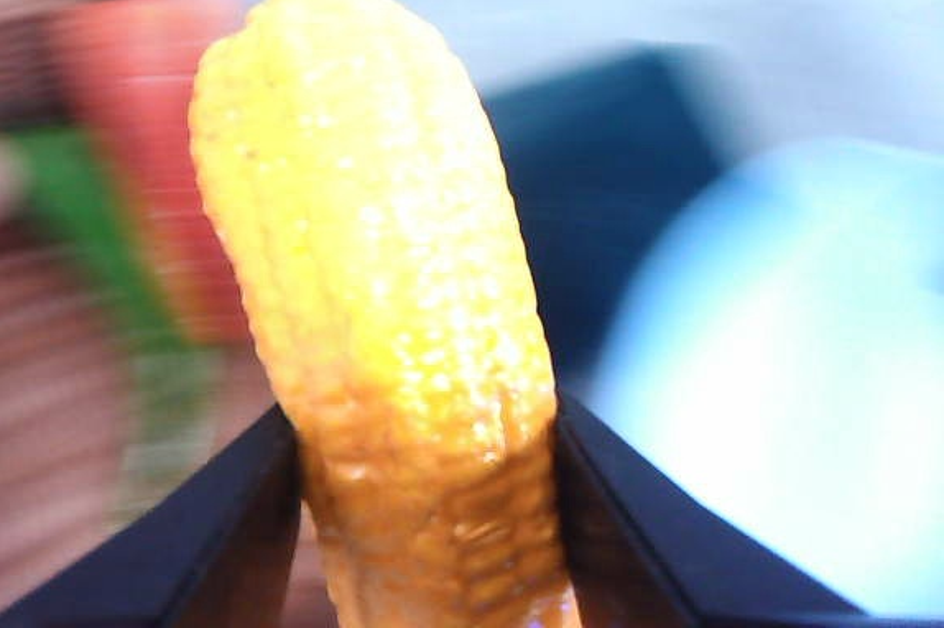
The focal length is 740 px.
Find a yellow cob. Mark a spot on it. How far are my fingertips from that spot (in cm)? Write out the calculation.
Where the fingertips would meet: pixel (436, 413), depth: about 12.3 cm
Yellow cob: pixel (379, 316), depth: about 8.9 cm
Ahead = object depth - fingertip depth = 8.9 - 12.3 = -3.4 cm
Right of the fingertips: about -0.7 cm
Down from the fingertips: about -2.0 cm
Straight-line distance = sqrt(ahead^2 + right^2 + down^2) = sqrt((-3.4)^2 + (-0.7)^2 + (-2.0)^2) = 4.0 cm
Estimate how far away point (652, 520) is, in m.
0.082
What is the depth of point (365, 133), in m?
0.091
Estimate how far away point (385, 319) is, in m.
0.089
